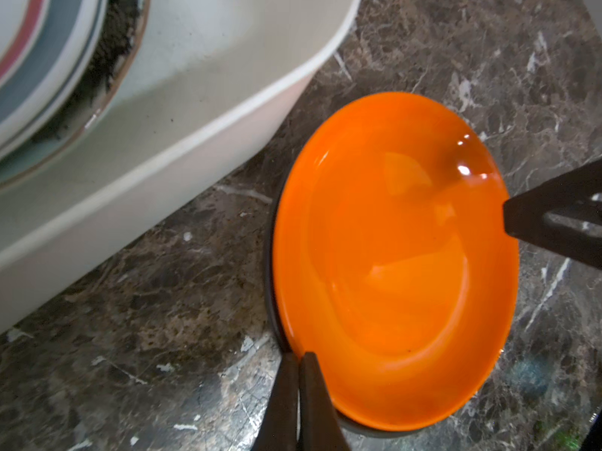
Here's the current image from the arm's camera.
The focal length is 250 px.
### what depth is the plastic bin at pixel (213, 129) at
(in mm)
54 millimeters

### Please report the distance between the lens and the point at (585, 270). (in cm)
21.8 centimeters

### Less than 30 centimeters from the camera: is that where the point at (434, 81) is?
Yes

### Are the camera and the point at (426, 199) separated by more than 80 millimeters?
Yes

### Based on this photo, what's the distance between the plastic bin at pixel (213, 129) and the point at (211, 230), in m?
0.081 meters

